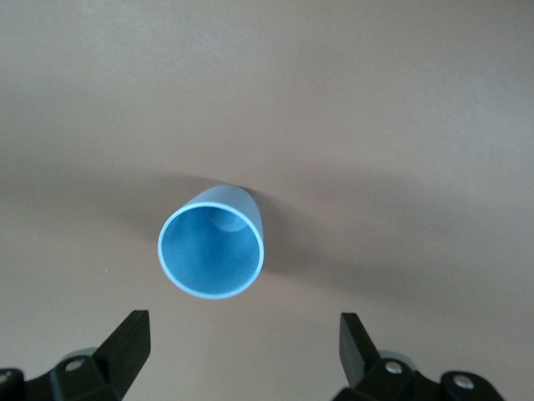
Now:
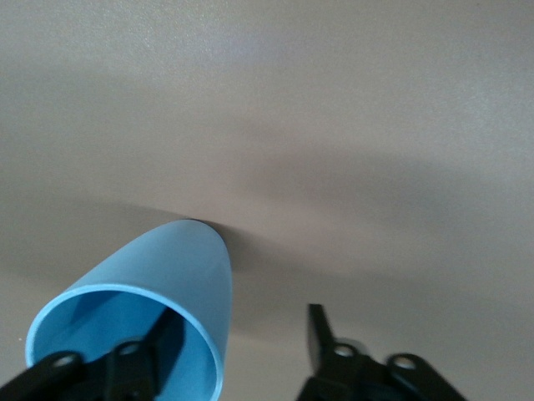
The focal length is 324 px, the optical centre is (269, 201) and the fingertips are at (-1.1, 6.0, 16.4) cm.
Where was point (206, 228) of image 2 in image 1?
[243, 190]
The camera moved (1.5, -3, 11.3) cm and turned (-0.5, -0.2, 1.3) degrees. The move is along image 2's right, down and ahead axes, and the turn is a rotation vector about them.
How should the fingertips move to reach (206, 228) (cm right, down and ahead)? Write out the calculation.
Match in image 1: (243, 190)
Lens distortion: small
With the camera's turn undone = (243, 190) rotated by (0.5, 0.2, -1.3) degrees = (244, 188)
Disparity in y = 188 - 228 = -40 px
Pixels from centre = 188 - 201 = -13 px
Depth = (focal length * move down - pixels from centre * move ahead) / disparity = (324 * (-3) - (-13) * 11.3) / (-40) = (-972 - (-146.9)) / (-40) = -825.1 / (-40) = 20.6 cm
Right of the camera = (x - centre x) * depth / focal length = (206 - 269) * 20.6 / 324 = -4.0 cm
Down from the camera = (y - centre y) * depth / focal length = (228 - 201) * 20.6 / 324 = 1.7 cm
Offset = (right, down, depth) - fingertips = (-4.0, 1.7, 20.6) - (-1.1, 6.0, 16.4) = (-2.9, -4.3, 4.2) cm
Between the fingers? no
